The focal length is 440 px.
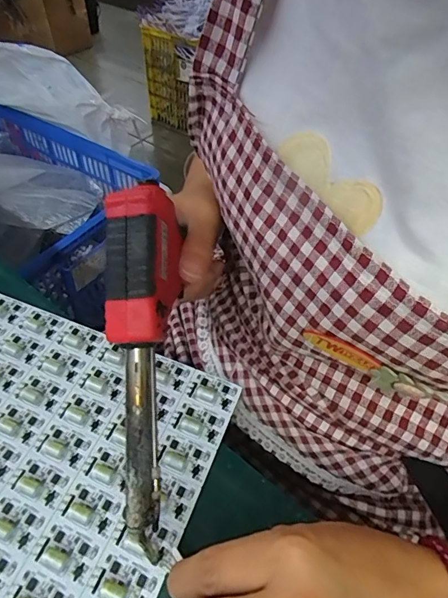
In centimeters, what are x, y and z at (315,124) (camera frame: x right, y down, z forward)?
(4.5, -8.6, 21.0)

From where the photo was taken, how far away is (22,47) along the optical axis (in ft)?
2.997

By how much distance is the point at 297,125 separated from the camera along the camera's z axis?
217 mm

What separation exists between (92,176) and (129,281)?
36.72 inches

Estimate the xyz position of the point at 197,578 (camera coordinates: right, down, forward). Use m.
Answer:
(-0.012, 0.122, 0.205)

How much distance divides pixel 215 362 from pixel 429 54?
0.273 m

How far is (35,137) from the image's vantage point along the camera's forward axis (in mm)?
1079

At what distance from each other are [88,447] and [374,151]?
0.232m

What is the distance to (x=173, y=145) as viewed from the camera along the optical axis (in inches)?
71.82

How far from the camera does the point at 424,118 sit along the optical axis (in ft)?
0.540

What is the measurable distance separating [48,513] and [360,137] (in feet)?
0.841

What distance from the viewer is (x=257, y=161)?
8.67 inches

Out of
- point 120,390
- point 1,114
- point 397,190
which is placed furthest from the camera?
point 1,114

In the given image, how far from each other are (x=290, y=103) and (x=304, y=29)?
3.4 centimetres

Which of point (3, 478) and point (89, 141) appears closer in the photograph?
point (3, 478)

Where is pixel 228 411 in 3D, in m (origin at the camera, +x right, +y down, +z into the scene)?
(0.003, 0.071, 0.292)

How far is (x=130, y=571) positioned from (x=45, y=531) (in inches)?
2.03

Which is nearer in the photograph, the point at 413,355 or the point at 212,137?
the point at 413,355

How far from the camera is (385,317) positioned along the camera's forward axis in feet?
0.644

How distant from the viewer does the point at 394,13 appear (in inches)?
6.13

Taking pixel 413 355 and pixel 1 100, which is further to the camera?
pixel 1 100

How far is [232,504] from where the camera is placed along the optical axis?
26.1 cm

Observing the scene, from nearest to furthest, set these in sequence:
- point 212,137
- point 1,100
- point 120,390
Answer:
point 212,137
point 120,390
point 1,100
